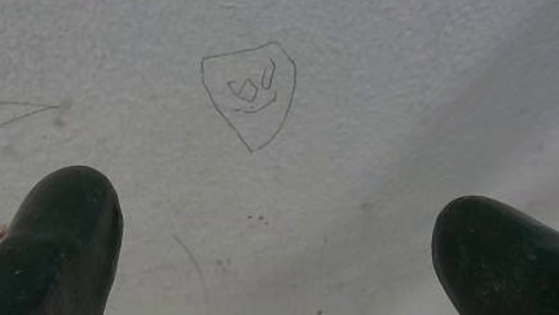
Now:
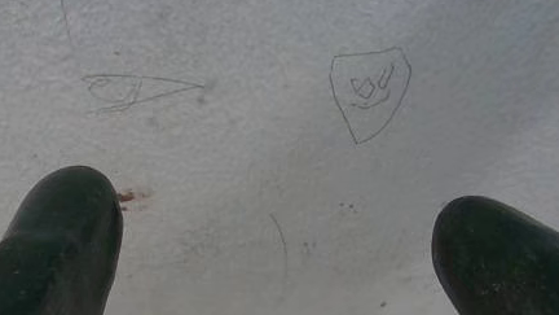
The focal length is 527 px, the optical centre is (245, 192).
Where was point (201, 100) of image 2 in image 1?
[59, 122]
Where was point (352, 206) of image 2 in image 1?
[261, 218]
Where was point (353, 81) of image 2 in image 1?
[231, 83]
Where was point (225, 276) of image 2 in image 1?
[138, 303]
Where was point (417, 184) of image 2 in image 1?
[329, 188]
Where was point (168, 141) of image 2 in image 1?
[33, 170]
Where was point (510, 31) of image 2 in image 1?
[400, 12]
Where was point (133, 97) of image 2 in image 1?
out of view
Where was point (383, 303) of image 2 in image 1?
[319, 312]
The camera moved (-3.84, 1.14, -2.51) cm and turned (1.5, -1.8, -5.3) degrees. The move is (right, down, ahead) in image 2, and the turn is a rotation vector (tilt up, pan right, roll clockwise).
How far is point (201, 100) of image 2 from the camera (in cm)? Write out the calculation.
Match in image 1: (59, 122)
Lens distortion: small
With the camera's turn undone = (59, 122) rotated by (-1.5, 1.8, 5.3) degrees = (85, 121)
Parallax in x = 85 - 201 = -116 px
Pixels from centre = 85 - 245 = -160 px
Depth = (focal length * move right - pixels from centre * move ahead) / parallax = (527 * (-3.84) - (-160) * (-2.51)) / (-116) = (-2023.68 - 401.6) / (-116) = -2425.28 / (-116) = 20.9 cm
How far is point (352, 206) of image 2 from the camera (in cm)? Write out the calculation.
Match in image 1: (261, 218)
Lens distortion: small
With the camera's turn undone = (261, 218) rotated by (-1.5, 1.8, 5.3) degrees = (274, 234)
Parallax in x = 274 - 352 = -78 px
Pixels from centre = 274 - 245 = 29 px
Depth = (focal length * move right - pixels from centre * move ahead) / parallax = (527 * (-3.84) - 29 * (-2.51)) / (-78) = (-2023.68 - (-72.79)) / (-78) = -1950.89 / (-78) = 25.0 cm
